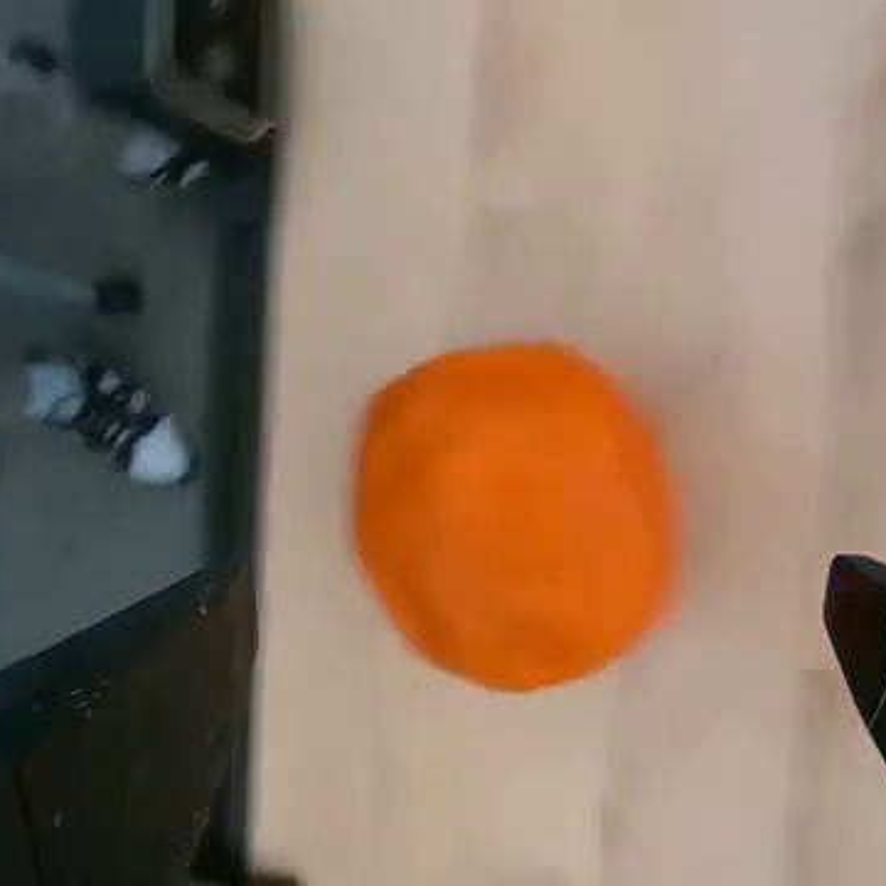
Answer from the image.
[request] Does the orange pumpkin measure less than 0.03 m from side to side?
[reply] No
